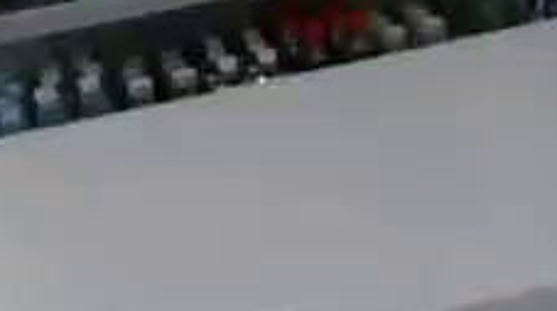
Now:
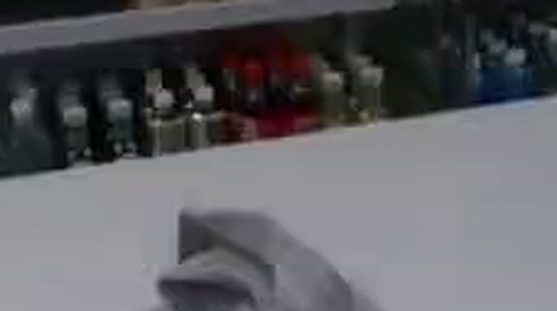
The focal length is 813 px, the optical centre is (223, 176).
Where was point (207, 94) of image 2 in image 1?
[270, 56]
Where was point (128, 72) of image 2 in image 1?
[188, 41]
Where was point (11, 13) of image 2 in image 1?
out of view
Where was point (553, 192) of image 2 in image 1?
out of view
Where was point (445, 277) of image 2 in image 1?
out of view
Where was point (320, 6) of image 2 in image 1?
out of view
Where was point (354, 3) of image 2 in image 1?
out of view
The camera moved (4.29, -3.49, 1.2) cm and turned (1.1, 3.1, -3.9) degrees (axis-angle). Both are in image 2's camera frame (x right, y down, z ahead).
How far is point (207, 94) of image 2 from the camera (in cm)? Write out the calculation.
Same point in image 1: (270, 56)
Lens distortion: small
With the camera's turn undone = (270, 56) rotated by (-1.1, -3.1, 3.9) degrees = (233, 74)
Shift in x = 233 - 207 = 26 px
Pixels from centre = 233 - 223 = 10 px
Depth = (focal length · move right - pixels from centre · move ahead) / shift = (813 · 4.29 - 10 · 1.2) / 26 = (3487.77 - 12) / 26 = 3475.77 / 26 = 133.7 cm
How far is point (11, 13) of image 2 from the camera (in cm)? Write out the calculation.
Same point in image 1: out of view, so can't triangulate
Depth ≈ 123.8 cm
